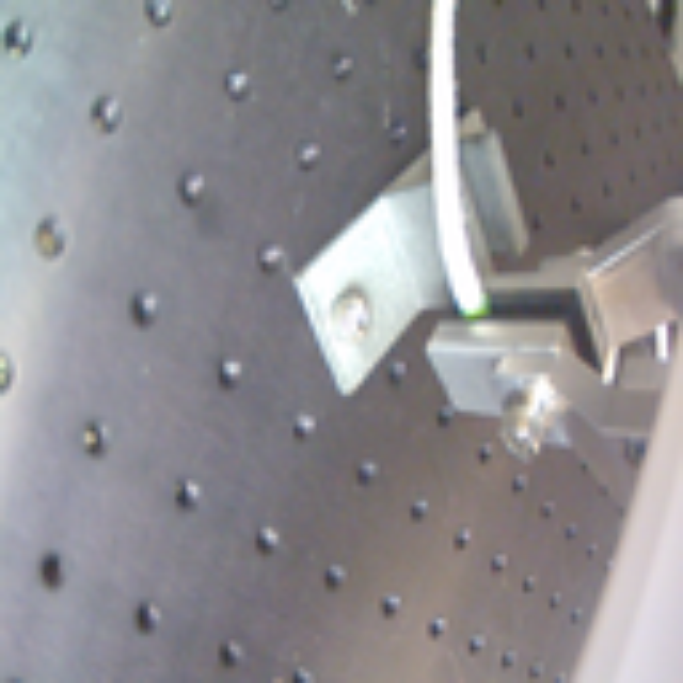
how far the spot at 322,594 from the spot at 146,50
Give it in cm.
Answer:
Around 11.8 cm.
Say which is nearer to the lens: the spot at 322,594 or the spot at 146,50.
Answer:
The spot at 146,50.
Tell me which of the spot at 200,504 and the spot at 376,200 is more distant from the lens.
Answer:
The spot at 376,200.
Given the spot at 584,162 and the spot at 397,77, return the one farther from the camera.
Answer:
The spot at 584,162.
